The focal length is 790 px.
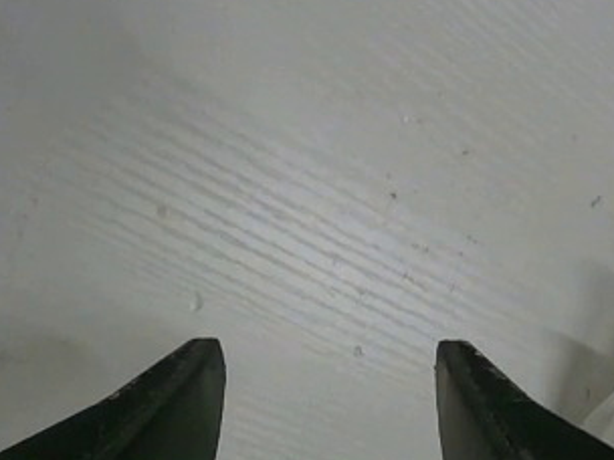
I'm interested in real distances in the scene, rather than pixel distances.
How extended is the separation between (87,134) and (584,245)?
0.161 meters

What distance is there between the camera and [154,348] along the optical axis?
0.198 meters

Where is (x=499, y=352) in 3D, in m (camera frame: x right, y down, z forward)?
(0.061, 0.038, 0.242)

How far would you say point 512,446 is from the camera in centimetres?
9.0

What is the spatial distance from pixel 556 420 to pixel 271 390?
0.400 ft

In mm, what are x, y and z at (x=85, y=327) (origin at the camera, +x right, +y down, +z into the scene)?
(-53, 24, 192)

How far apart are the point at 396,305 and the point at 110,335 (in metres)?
0.081

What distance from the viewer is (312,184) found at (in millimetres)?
217

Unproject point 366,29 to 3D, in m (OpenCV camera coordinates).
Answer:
(0.017, -0.057, 0.225)

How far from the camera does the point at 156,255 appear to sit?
199 millimetres

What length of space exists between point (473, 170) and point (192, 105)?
0.290ft

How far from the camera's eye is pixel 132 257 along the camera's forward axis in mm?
197

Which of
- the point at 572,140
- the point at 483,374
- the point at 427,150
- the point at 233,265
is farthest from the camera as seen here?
the point at 572,140

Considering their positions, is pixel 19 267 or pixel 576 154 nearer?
pixel 19 267

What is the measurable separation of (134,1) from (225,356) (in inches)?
3.61

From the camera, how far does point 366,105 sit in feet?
0.737

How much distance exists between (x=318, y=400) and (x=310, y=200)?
55 mm

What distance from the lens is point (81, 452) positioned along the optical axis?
0.092 meters

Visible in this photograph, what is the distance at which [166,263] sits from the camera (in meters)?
0.200

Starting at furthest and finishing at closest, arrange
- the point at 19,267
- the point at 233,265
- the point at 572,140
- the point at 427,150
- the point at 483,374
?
1. the point at 572,140
2. the point at 427,150
3. the point at 233,265
4. the point at 19,267
5. the point at 483,374

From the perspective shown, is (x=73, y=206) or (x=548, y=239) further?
(x=548, y=239)

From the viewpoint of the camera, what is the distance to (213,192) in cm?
20.6

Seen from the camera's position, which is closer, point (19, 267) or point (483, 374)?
point (483, 374)
